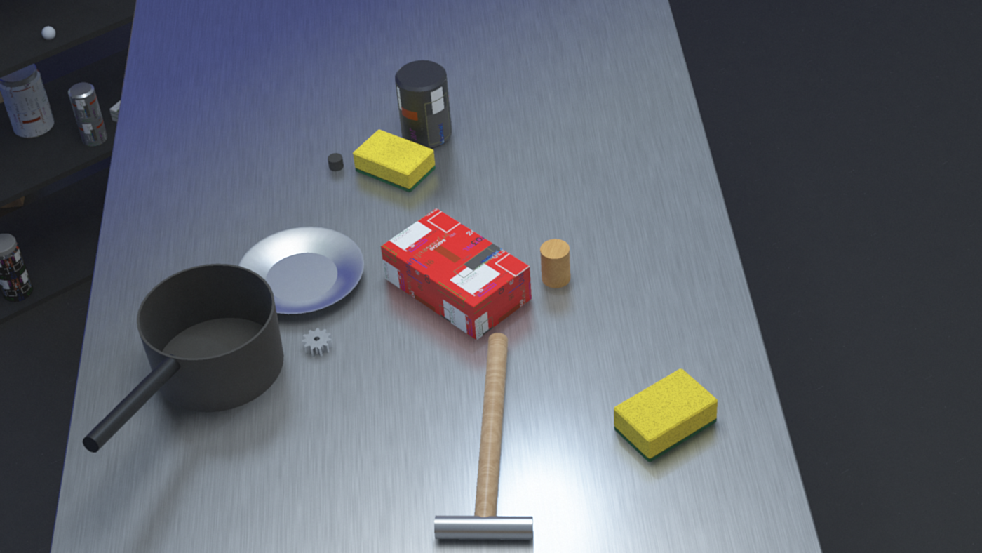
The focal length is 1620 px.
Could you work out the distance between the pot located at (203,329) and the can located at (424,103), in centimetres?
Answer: 46
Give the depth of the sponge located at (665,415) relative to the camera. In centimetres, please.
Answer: 190
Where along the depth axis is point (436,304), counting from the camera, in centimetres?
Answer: 209
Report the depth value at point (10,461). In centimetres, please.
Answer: 319
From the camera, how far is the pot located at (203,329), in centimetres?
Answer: 210
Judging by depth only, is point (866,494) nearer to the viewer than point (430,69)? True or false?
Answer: false
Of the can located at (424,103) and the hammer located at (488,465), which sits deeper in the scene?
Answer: can
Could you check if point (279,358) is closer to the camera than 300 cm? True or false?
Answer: true
